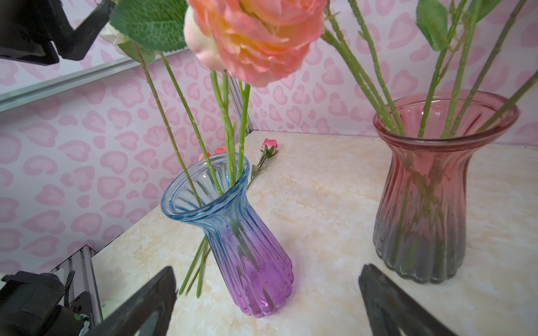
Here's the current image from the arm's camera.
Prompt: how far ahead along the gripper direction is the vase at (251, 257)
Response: ~9.9 cm

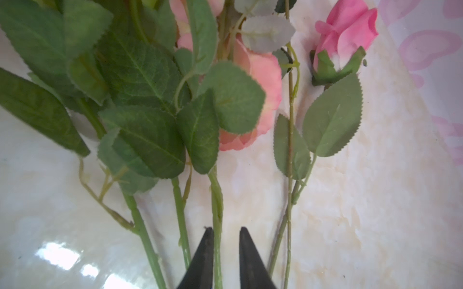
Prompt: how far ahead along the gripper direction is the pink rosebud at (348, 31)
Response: ~10.0 cm

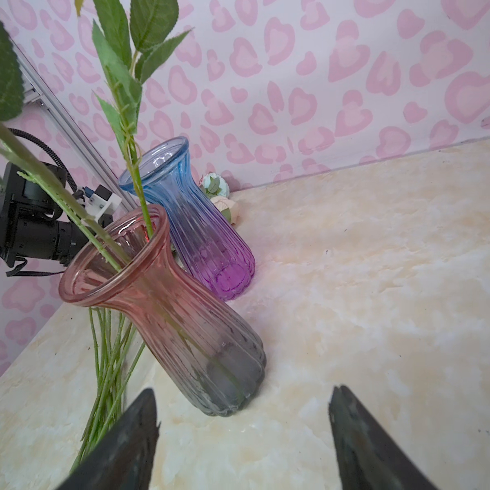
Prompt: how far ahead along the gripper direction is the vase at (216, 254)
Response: ~29.1 cm

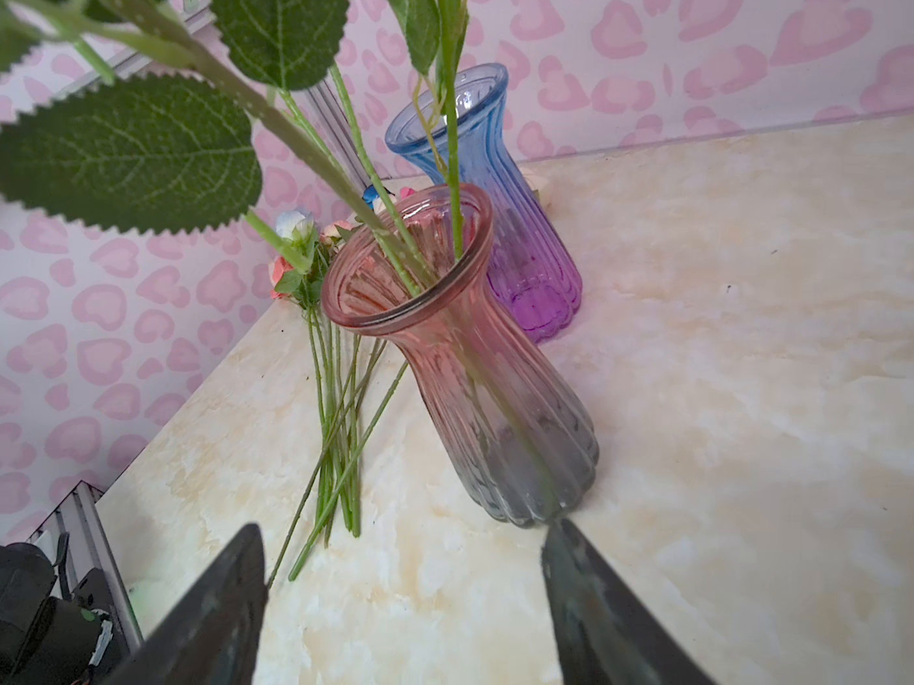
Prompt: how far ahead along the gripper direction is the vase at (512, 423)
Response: ~13.8 cm

